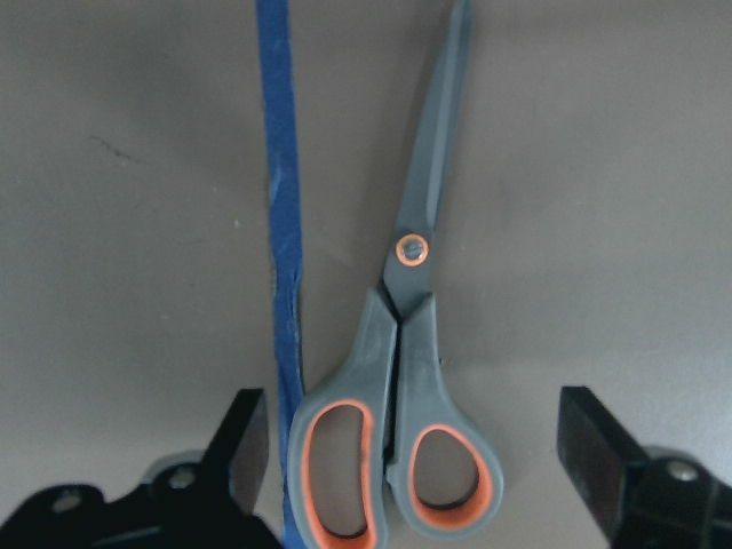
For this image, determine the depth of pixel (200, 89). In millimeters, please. Approx. 167 mm.
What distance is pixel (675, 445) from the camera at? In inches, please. Approx. 8.1 in.
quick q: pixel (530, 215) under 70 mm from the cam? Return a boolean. False
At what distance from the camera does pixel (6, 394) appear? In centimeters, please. Approx. 18.1 cm.
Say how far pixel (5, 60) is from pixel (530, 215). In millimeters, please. Approx. 173 mm.
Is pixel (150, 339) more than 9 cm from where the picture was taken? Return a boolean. True
